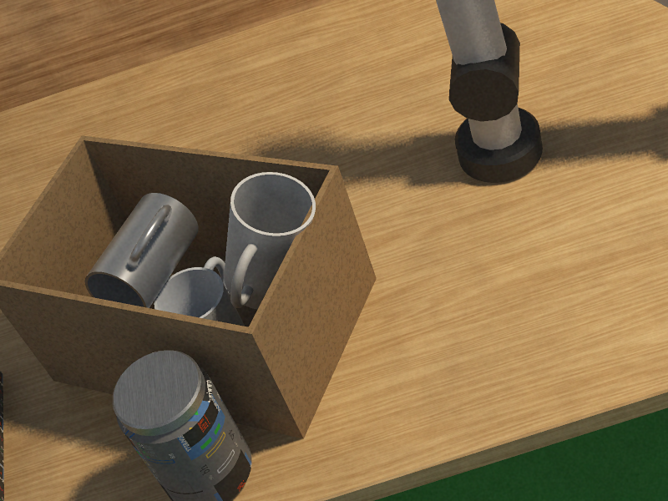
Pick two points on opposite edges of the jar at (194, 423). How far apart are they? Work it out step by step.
Actual size ≈ 8.5 cm
Endpoints: (139, 455), (225, 406)
Size in the image = √((225 − 139)² + (455 − 406)²) = 99 px
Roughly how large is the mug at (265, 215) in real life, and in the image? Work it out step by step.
Actual size ≈ 12.5 cm
Endpoints: (224, 283), (290, 176)
Size in the image = √((290 − 224)² + (283 − 176)²) = 126 px
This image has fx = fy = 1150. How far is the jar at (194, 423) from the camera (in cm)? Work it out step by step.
Distance = focal length × actual size ÷ size in the image = 1150 × 8.5 ÷ 99 = 98.7 cm
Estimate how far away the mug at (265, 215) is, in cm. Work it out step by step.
Distance = focal length × actual size ÷ size in the image = 1150 × 12.5 ÷ 126 = 114.1 cm
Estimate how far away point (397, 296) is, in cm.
118.3
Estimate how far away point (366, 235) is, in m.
1.249
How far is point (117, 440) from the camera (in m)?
1.150
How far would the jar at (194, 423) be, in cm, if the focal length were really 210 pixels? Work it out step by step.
Distance = focal length × actual size ÷ size in the image = 210 × 8.5 ÷ 99 = 18.0 cm
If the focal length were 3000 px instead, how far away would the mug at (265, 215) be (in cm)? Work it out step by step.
Distance = focal length × actual size ÷ size in the image = 3000 × 12.5 ÷ 126 = 297.6 cm
